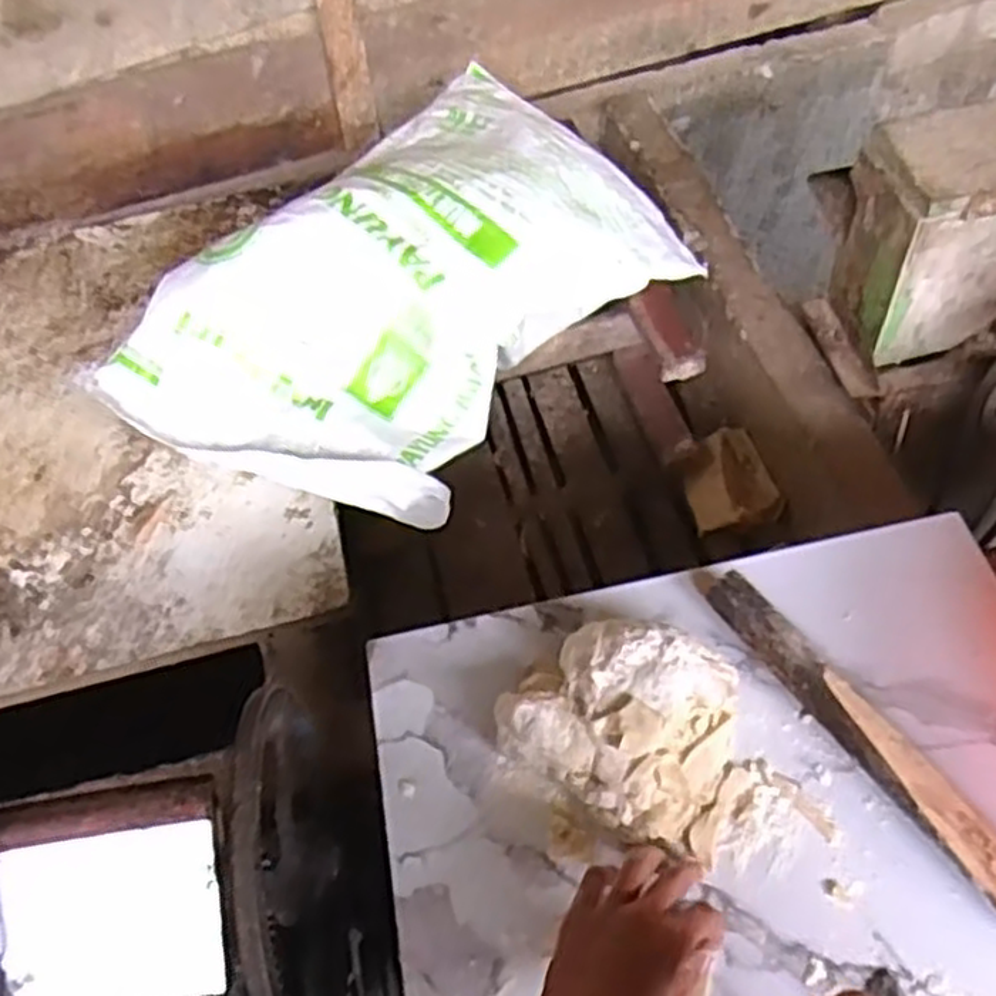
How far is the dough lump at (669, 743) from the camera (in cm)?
66.4
